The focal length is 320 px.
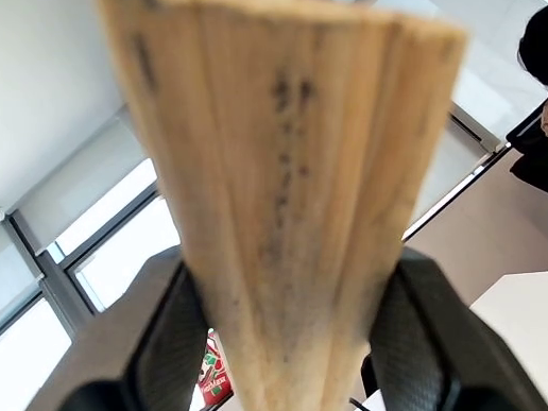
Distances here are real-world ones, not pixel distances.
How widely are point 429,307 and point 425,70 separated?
0.042 metres

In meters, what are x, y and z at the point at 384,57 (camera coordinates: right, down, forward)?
(0.018, -0.023, 0.053)

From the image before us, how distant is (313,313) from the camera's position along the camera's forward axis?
0.074 m

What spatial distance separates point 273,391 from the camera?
94mm

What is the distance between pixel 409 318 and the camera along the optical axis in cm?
6.2

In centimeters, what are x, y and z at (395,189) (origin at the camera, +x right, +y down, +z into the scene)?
(2.3, -0.3, 6.1)

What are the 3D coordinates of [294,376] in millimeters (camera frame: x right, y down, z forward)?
(6, 49, 89)

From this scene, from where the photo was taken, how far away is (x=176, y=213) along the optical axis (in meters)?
0.063

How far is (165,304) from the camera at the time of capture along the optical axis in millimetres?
62

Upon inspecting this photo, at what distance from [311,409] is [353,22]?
0.347ft

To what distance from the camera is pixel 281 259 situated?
0.066 m

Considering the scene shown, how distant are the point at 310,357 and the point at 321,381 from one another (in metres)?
0.014

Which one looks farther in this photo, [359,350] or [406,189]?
[359,350]

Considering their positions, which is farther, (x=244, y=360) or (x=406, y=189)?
(x=244, y=360)

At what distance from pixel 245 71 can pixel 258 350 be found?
0.219 ft

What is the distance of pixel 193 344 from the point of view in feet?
0.240

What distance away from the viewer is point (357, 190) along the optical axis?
6.1cm

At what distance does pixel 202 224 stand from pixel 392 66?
4.3 cm

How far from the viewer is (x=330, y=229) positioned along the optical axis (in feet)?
0.207

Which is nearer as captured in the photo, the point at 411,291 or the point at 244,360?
the point at 411,291
